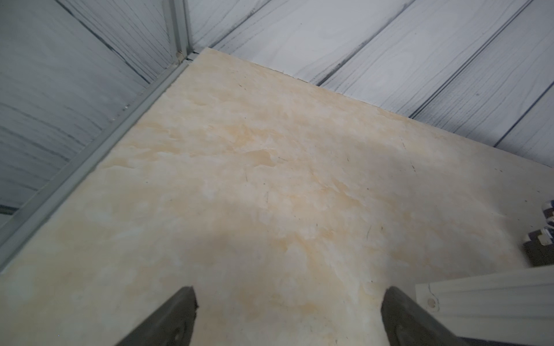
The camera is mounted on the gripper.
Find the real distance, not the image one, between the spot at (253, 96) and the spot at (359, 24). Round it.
Looks like 0.20 metres.

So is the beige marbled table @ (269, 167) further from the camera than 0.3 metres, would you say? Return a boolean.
False

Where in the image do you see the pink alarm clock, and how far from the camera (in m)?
There isn't a pink alarm clock in this view.

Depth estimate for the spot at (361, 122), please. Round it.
I'd estimate 0.36 metres.

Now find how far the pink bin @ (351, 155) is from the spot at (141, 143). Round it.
I can't tell, because I don't see any pink bin.

